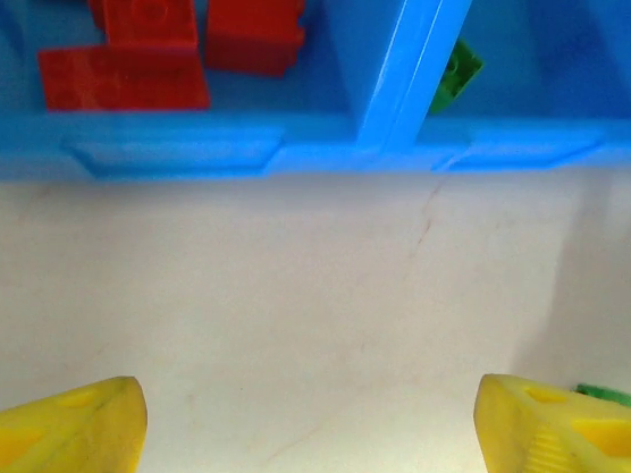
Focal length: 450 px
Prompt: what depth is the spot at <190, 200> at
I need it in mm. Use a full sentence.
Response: The distance between the lens and the spot at <190, 200> is 204 millimetres.

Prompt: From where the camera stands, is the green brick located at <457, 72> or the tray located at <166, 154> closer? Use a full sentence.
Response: The green brick located at <457, 72> and the tray located at <166, 154> differ in depth, and the closer of them is the tray.

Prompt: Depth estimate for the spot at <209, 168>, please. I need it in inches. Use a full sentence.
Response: Measured from the camera, the spot at <209, 168> is 6.9 inches away.

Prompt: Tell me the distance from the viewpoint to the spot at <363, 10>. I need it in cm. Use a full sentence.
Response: In camera coordinates, the spot at <363, 10> has a depth of 15.3 centimetres.

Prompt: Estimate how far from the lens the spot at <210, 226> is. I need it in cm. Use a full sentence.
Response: Along the camera's viewing axis, the spot at <210, 226> is 20.5 centimetres out.

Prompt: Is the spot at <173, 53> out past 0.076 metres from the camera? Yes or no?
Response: yes

